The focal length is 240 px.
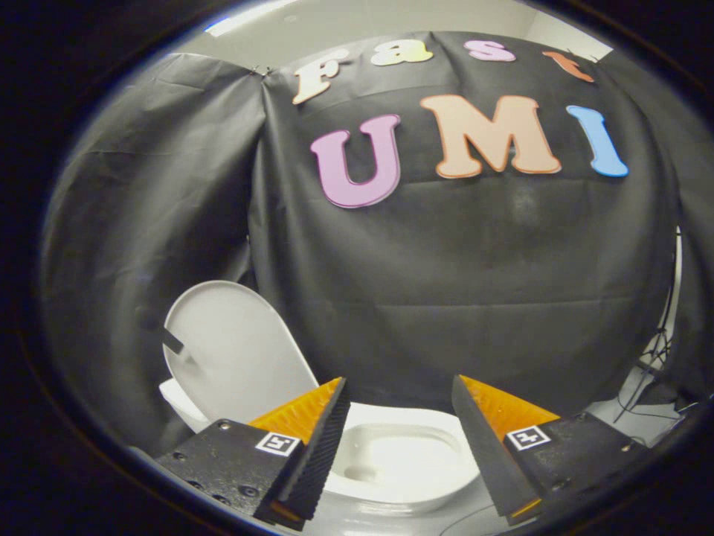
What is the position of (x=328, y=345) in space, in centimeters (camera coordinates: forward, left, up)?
(75.0, 10.3, -28.9)

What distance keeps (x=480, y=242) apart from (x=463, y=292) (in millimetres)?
151

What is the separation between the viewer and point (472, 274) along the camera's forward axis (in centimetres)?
53.7

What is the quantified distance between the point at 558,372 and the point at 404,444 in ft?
1.619

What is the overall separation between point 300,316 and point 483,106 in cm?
94.9

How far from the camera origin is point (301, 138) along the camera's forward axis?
2.429 feet

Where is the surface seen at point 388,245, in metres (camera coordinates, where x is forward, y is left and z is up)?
(0.626, -0.082, 0.069)

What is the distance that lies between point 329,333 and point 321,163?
625mm

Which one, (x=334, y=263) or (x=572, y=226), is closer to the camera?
(x=572, y=226)

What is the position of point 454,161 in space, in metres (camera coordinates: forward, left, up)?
(0.528, -0.237, 0.321)

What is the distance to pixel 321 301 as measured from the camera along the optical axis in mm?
733

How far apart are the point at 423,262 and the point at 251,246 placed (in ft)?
1.801

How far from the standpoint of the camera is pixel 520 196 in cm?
46.7

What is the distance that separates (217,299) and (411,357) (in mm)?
534

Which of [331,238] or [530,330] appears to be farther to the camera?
[331,238]

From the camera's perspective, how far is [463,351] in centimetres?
55.9

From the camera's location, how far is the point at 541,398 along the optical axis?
18.03 inches

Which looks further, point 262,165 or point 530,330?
point 262,165

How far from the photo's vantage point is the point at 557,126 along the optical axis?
378 mm

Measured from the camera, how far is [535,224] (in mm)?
457

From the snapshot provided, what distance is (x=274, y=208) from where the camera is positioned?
2.491 feet
